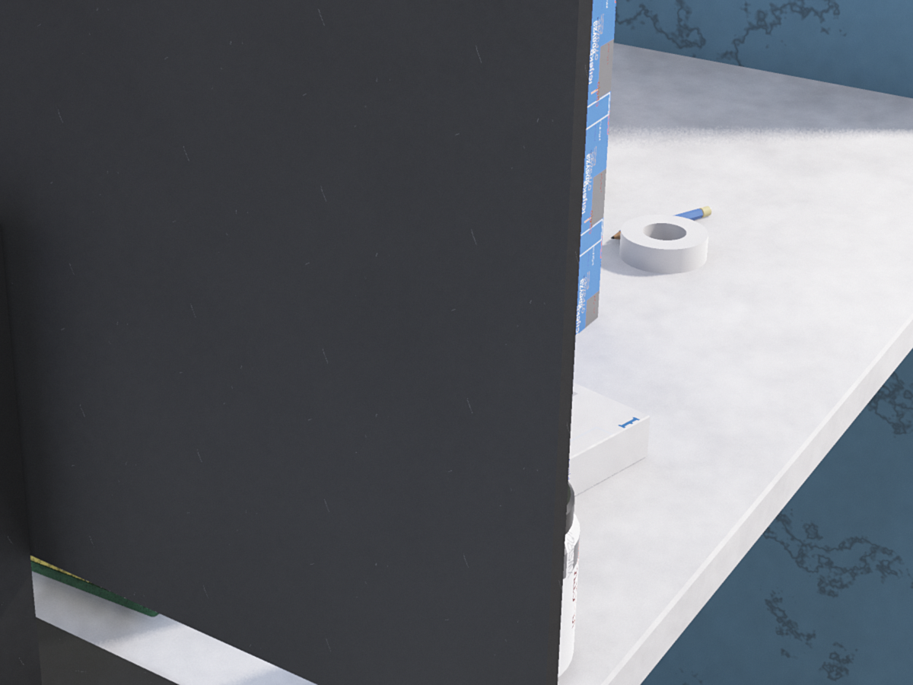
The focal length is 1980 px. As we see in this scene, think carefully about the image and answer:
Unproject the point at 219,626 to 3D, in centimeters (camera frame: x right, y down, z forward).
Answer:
(-9.3, 11.1, 77.2)

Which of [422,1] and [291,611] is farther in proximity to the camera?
[291,611]

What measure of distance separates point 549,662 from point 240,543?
137 mm

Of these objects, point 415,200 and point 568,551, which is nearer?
point 415,200

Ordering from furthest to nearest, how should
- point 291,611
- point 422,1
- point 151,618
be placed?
1. point 151,618
2. point 291,611
3. point 422,1

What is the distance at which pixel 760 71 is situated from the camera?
1.810 meters

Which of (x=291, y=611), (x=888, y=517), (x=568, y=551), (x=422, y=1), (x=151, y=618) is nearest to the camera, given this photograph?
(x=422, y=1)

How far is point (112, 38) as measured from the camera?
2.258 feet

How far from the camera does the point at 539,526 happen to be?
2.151 ft

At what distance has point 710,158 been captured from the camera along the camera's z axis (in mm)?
1611

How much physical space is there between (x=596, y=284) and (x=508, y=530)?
0.669 meters

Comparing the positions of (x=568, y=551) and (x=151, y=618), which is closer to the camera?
(x=568, y=551)

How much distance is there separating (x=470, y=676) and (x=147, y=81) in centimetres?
23.7

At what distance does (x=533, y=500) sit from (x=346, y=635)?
0.117m

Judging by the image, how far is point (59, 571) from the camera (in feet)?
3.405

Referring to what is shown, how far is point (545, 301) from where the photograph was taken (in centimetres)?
62.0

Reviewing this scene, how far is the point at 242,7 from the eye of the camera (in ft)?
2.127

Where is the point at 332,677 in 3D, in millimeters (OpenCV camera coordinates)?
(-47, 126, 744)

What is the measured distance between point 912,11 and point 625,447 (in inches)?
28.91

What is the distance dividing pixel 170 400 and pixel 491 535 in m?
0.145

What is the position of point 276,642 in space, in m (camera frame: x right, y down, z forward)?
(-0.069, 0.115, 0.755)

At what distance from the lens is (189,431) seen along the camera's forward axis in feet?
2.428

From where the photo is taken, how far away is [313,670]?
749 millimetres
